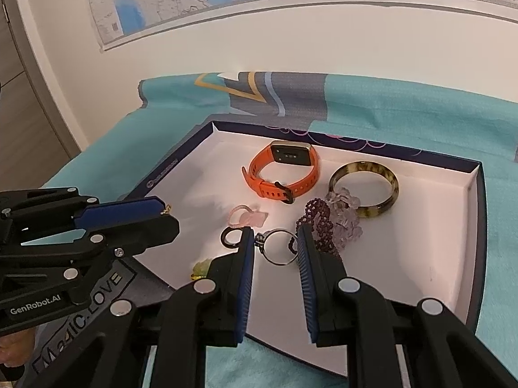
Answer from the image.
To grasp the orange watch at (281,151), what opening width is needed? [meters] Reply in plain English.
A gripper closing on the orange watch at (281,151) needs an opening of about 0.068 m.

